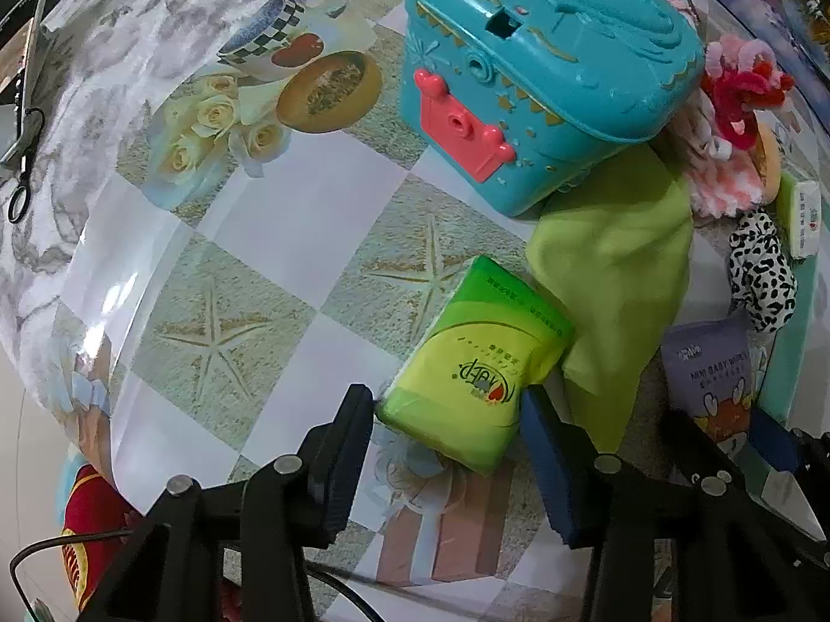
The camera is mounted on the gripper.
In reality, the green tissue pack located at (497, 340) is 4 centimeters wide.
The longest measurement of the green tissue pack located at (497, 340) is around 6 centimeters.
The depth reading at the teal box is 7 centimeters.
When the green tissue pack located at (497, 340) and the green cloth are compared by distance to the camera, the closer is the green tissue pack.
